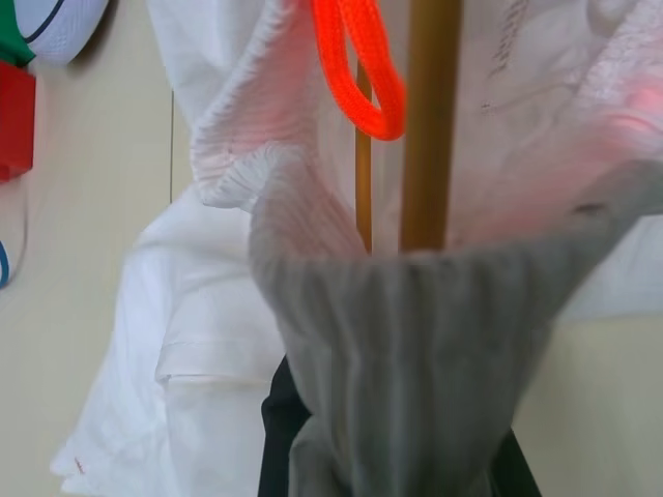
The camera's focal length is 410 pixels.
The camera's distance to point (60,205) comes out to 337 millimetres.
The distance between the lens and point (569,62) is 121 millimetres.
Point (36,211) lies at roughly 357 millimetres from the camera.
From where the picture was taken, point (435,310) is about 59 millimetres away.
Going straight from point (569,62) to point (435,310) covers 107 millimetres.
Point (204,386) appears at a camera distance of 157 millimetres.
The photo places point (622,479) at a depth of 129 millimetres.
The distance from the camera to point (428,331) is 58 millimetres.
